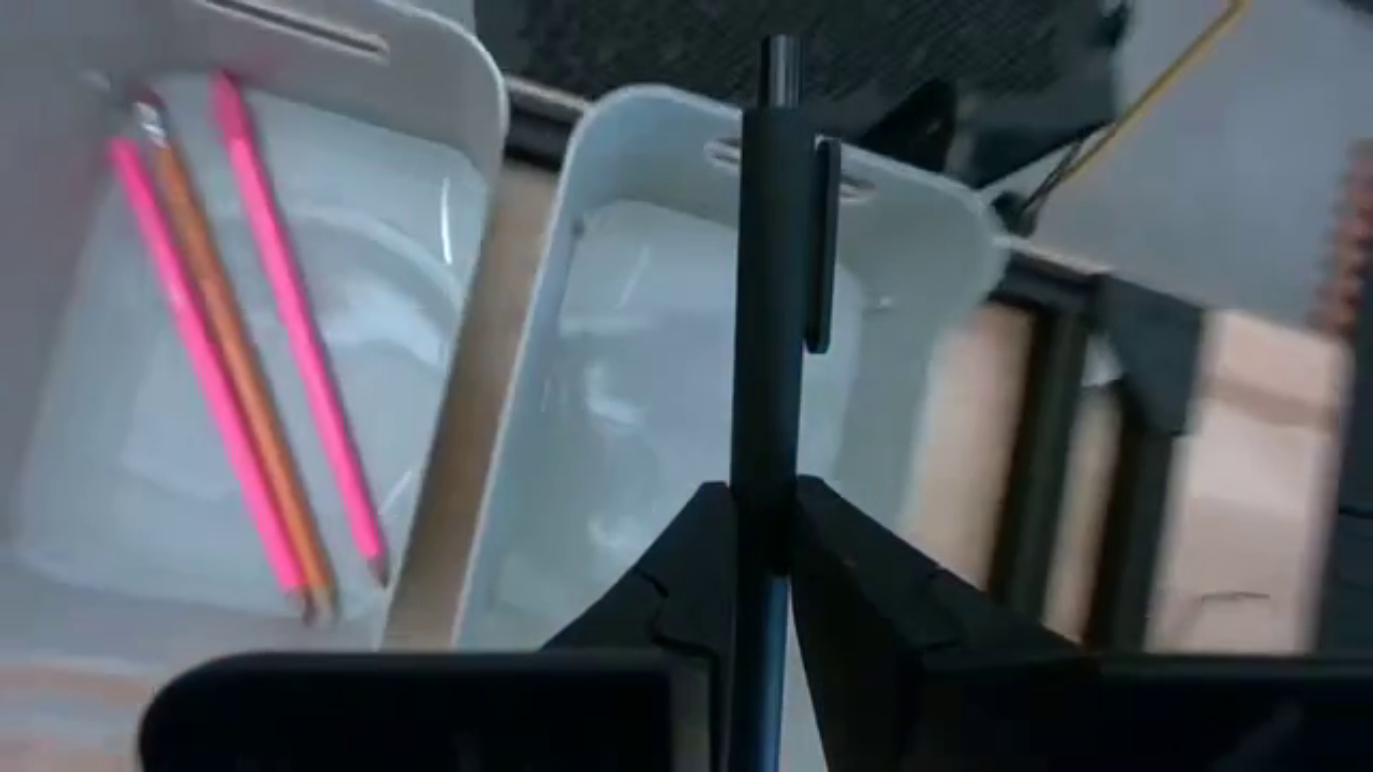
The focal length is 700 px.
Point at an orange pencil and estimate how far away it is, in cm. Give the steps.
Location: (168, 168)
Opposite edges: (144, 98), (333, 611)
Size in the image = √((333 - 144)² + (611 - 98)²) = 547 px
Actual size ≈ 18.5 cm
Distance = focal length × actual size / size in the image = 700 × 18.5 / 547 = 23.7 cm
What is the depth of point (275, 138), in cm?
24.2
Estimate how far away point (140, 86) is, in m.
0.227
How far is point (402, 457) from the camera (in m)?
0.249
